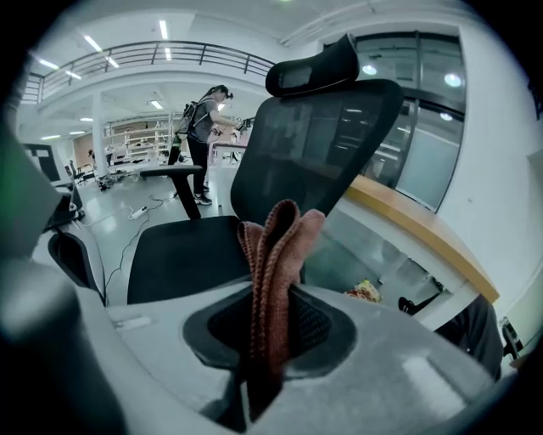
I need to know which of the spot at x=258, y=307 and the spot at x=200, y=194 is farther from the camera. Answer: the spot at x=200, y=194
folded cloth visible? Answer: yes
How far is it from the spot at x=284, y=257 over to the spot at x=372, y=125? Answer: 27.3 cm
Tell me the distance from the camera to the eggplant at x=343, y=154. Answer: I can't answer that: there isn't an eggplant in the photo.
